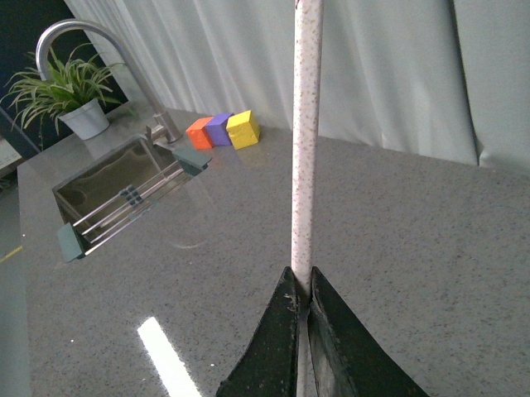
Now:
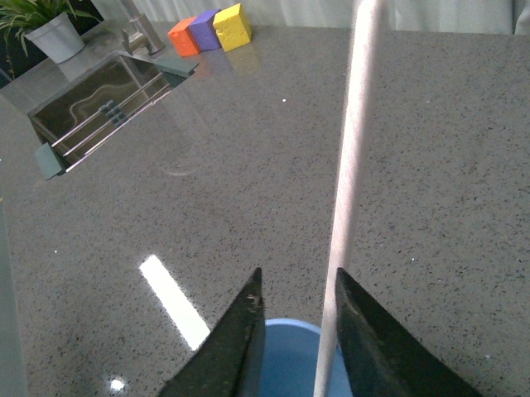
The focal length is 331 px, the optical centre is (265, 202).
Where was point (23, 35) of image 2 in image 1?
[57, 117]
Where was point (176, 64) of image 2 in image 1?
[192, 156]
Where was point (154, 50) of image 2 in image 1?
[172, 139]
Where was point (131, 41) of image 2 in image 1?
[153, 133]
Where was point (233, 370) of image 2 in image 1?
on the gripper
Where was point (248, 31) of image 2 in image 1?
[257, 133]
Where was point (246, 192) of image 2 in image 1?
[249, 297]
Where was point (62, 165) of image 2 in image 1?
[82, 248]
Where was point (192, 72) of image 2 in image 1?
[206, 166]
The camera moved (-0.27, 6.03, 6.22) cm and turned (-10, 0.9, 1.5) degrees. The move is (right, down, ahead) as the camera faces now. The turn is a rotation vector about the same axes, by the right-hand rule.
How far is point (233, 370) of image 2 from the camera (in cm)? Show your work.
In image 1: it moves with the camera, so can't triangulate
Depth ~ 6.1 cm
